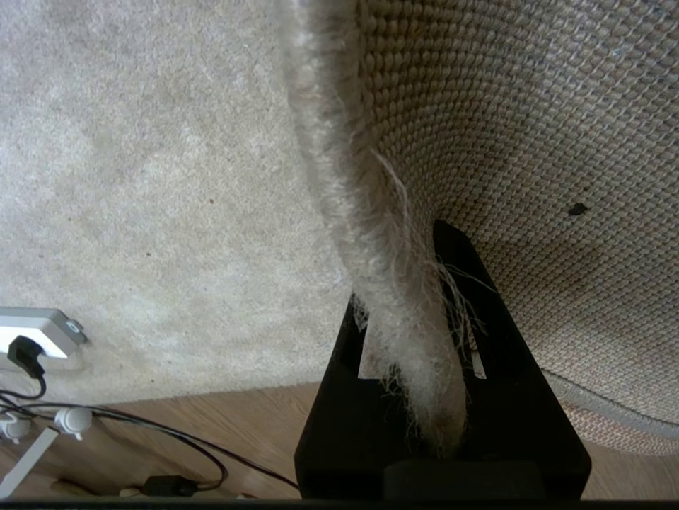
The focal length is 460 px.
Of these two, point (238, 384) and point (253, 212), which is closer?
point (253, 212)

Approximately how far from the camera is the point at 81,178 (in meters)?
0.388

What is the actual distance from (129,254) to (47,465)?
1028 millimetres

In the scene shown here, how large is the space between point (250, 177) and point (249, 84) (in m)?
0.071

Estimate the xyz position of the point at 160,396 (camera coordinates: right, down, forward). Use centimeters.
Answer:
(-25.1, 20.0, 66.6)

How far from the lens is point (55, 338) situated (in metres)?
0.561

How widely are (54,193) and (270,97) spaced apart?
0.785ft

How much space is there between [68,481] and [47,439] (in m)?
0.599

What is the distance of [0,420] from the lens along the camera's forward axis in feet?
2.880

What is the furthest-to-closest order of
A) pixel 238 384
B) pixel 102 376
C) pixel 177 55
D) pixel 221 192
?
1. pixel 102 376
2. pixel 238 384
3. pixel 221 192
4. pixel 177 55

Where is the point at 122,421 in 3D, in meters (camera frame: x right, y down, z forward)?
(-0.367, 0.284, 0.803)

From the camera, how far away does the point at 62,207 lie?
42.2 cm

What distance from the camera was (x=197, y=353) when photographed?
544 mm

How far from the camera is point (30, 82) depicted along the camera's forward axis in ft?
1.093

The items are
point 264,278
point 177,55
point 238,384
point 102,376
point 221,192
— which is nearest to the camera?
point 177,55

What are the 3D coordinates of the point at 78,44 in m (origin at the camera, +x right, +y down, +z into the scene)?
(-0.163, -0.132, 0.301)

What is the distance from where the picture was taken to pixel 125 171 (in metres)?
0.369

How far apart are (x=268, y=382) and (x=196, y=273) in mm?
179

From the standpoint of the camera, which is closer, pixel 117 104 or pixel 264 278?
pixel 117 104

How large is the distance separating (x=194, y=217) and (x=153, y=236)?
0.057 meters

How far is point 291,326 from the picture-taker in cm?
45.4

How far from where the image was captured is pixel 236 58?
27.7 centimetres

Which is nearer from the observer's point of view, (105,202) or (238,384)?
(105,202)
